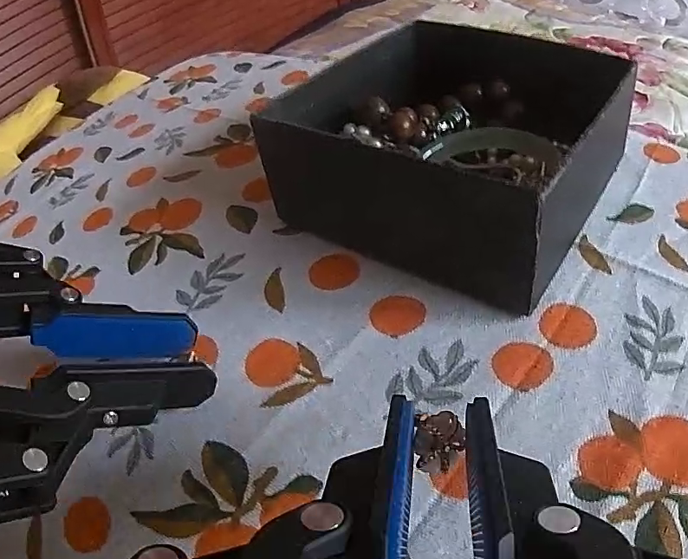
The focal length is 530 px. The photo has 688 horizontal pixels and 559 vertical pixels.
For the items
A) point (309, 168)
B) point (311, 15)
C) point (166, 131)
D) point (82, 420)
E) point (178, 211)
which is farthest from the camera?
point (311, 15)

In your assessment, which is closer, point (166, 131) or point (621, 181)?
point (621, 181)

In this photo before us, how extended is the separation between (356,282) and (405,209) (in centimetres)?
4.1

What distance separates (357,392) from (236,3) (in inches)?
43.03

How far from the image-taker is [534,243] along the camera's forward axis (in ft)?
0.519

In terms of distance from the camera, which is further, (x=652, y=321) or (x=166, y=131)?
(x=166, y=131)

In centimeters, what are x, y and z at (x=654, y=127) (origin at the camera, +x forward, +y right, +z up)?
(73.8, 49.7, 25.3)

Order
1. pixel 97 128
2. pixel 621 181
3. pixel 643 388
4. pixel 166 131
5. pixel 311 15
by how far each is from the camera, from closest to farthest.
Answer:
pixel 643 388, pixel 621 181, pixel 166 131, pixel 97 128, pixel 311 15

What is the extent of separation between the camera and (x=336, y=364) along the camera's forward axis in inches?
7.39

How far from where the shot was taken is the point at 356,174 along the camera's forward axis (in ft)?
0.629

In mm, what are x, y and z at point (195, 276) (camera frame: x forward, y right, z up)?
(236, -68, 2)

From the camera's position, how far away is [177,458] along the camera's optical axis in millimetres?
171

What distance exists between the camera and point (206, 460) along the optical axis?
0.168 meters

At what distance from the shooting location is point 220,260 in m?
0.240

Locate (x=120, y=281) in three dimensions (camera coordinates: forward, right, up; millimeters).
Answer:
(243, -109, -1)

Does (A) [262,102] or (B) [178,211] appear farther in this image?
(A) [262,102]

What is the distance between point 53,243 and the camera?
11.05 inches

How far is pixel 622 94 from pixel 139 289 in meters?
0.230

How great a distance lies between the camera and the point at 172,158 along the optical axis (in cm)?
32.1

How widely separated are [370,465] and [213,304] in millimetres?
140

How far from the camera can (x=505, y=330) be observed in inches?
7.24

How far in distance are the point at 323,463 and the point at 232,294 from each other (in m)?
0.089

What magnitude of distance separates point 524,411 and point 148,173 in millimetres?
259
